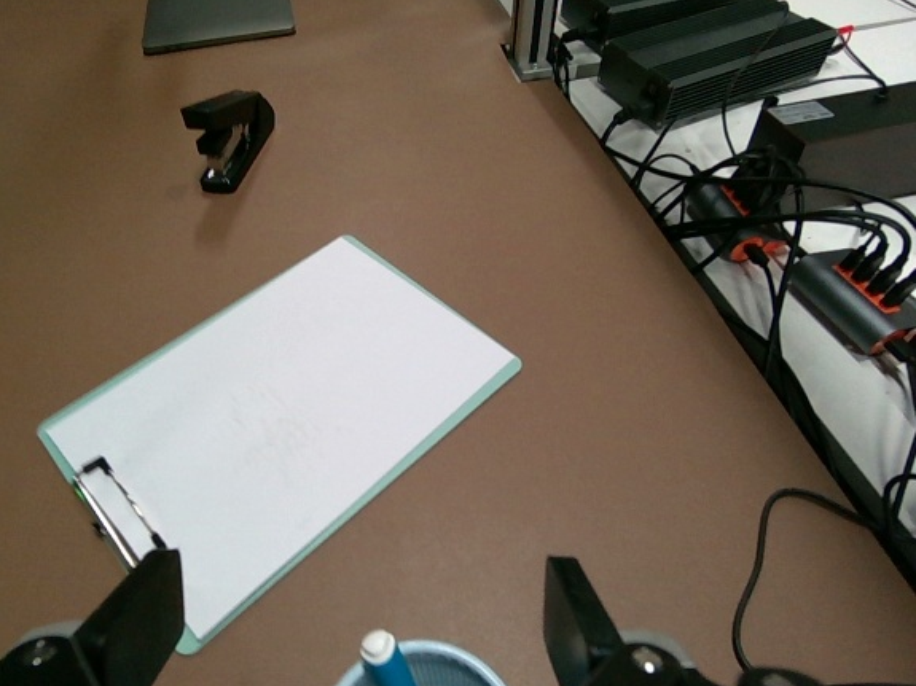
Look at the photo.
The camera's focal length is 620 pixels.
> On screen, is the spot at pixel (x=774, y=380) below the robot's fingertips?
No.
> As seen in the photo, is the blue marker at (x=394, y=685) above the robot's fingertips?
No.
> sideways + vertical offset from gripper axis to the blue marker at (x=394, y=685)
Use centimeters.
Right 0.5cm and down 9.3cm.
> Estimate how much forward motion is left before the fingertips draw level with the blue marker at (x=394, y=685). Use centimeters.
8.2cm.
